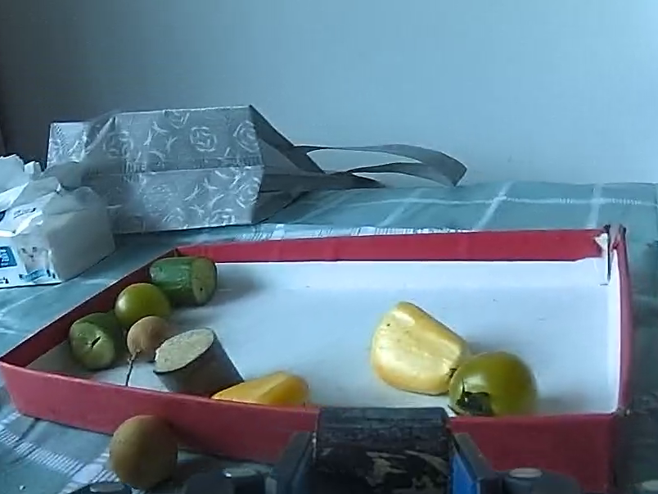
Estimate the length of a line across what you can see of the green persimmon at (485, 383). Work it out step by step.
Physical size ~ 3.3 cm
Edges: (450, 383), (535, 383)
Apparent size = 535 - 450 = 85 px
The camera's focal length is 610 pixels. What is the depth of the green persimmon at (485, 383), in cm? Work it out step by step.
Distance = focal length * physical size / apparent size = 610 * 3.3 / 85 = 23.7 cm
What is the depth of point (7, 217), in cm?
52.2
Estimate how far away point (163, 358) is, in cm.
27.9
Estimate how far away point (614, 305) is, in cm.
30.5
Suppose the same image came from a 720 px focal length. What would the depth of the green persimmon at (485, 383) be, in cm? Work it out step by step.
Distance = focal length * physical size / apparent size = 720 * 3.3 / 85 = 28.0 cm
